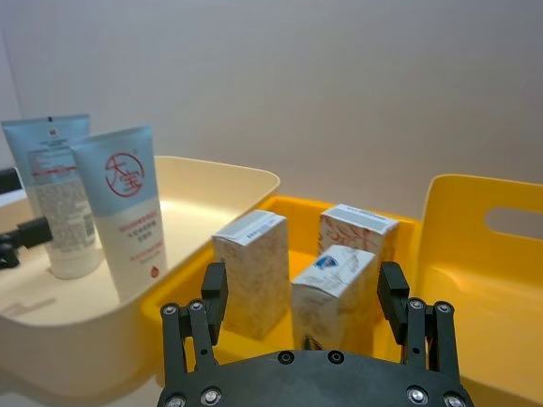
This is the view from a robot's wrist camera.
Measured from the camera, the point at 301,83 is 495 mm away.
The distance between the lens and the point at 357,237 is 315 mm.
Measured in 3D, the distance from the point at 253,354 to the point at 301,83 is 374 mm.
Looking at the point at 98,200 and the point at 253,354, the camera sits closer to the point at 253,354.
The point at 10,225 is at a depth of 414 mm.
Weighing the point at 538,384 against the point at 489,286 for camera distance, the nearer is the point at 538,384.
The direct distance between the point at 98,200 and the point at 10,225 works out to 188 mm.
